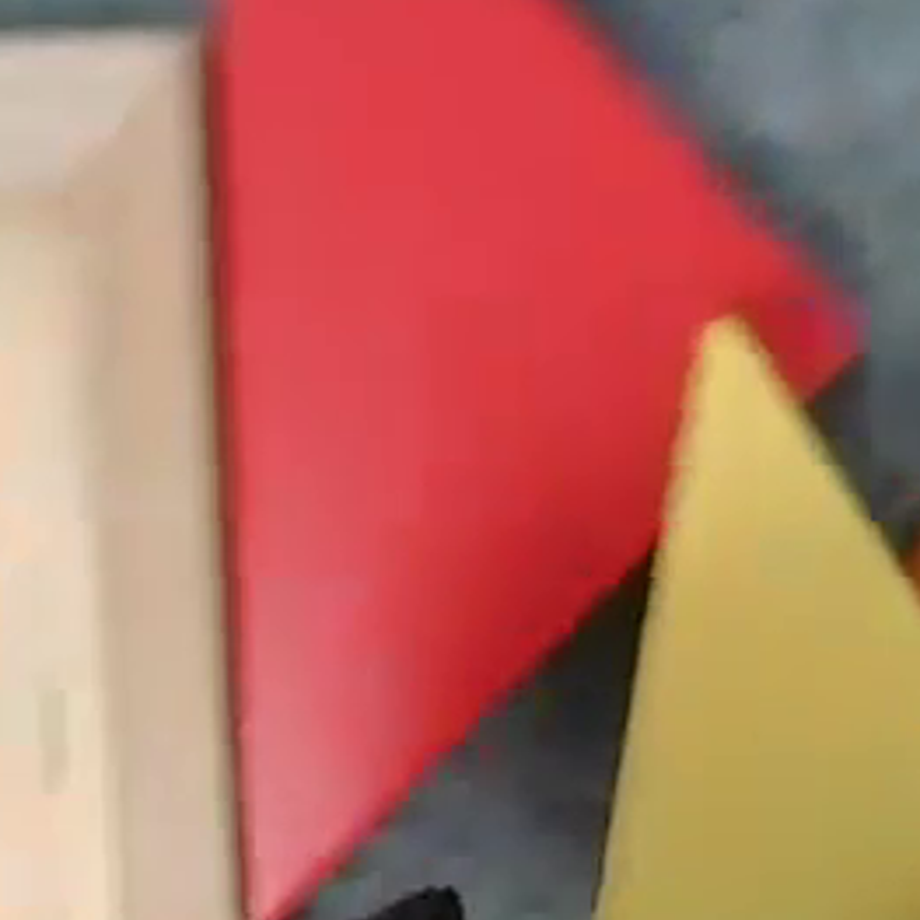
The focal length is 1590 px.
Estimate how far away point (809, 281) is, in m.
0.128
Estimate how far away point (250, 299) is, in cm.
13.2
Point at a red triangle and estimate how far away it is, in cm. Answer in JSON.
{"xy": [484, 250], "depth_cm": 13.0}
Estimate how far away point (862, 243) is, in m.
0.129
